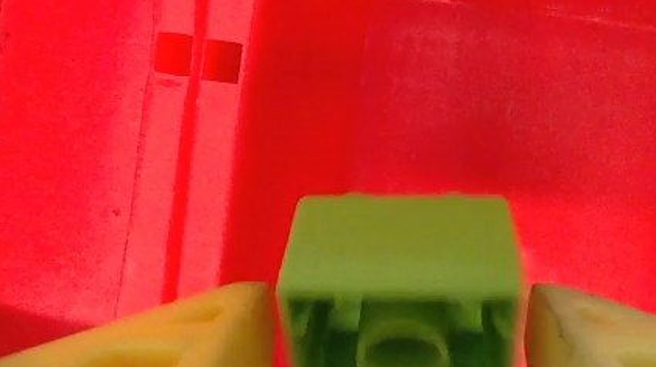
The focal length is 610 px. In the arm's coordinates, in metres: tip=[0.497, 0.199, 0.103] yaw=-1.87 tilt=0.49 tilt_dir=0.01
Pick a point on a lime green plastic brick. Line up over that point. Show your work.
Lime green plastic brick: pixel (399, 266)
Spot straight below the gripper: (401, 313)
Offset right in the picture ≈ 0.001 m
Offset up in the picture ≈ 0.010 m
Picture right, in the arm's axes = (cos(yaw), sin(yaw)) = (cos(-1.87), sin(-1.87)) = (-0.295, -0.956)
Picture up, in the arm's axes = (-sin(yaw), cos(yaw)) = (0.956, -0.295)
Move = offset right × picture right + offset up × picture up = 0.001 × (-0.295, -0.956) + 0.010 × (0.956, -0.295) = (0.009, -0.004) m
New position = tip + move = (0.497, 0.199) + (0.009, -0.004) = (0.506, 0.195) m
Length of the move = √(0.009² + (-0.004)²) = 0.010 m
Lined up before moving (within 0.02 m)? 0.010 < 0.02, so yes
